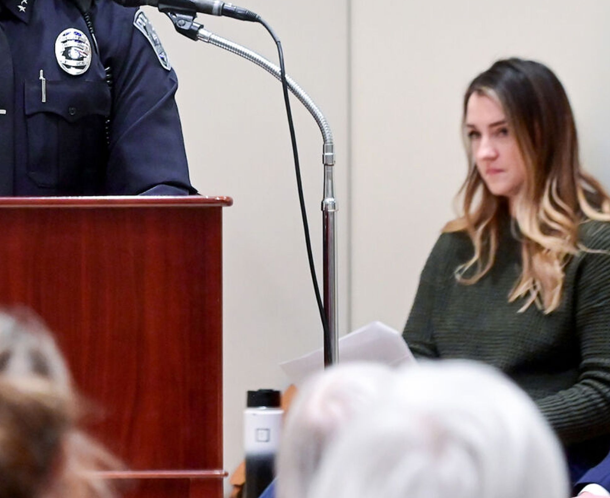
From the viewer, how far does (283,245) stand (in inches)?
370

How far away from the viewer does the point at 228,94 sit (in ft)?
30.5

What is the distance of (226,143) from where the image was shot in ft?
30.5

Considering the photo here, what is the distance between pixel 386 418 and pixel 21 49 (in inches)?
165

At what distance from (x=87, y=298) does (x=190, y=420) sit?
24 centimetres

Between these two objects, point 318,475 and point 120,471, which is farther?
point 120,471

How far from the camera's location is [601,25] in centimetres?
797

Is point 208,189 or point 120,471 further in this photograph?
point 208,189

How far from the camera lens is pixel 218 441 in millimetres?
4773

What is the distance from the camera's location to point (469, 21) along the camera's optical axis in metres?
8.92

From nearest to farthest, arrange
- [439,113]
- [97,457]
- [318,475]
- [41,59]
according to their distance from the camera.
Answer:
[318,475] < [97,457] < [41,59] < [439,113]

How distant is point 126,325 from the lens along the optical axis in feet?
15.5

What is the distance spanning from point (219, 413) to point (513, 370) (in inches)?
107

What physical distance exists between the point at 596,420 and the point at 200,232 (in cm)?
240

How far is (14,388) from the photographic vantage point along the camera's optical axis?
2797mm

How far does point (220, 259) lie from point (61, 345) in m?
0.27

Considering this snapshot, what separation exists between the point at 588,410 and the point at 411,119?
244 centimetres

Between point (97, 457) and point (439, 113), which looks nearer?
point (97, 457)

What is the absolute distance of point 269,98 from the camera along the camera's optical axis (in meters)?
9.37

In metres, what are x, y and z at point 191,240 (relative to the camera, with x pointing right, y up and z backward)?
(-0.17, 0.01, -4.77)

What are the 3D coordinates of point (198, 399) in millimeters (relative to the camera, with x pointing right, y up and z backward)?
(-162, -228, -4741)

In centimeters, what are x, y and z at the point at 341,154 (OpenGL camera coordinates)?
(11, 29, -965)

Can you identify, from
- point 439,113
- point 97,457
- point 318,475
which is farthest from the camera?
point 439,113
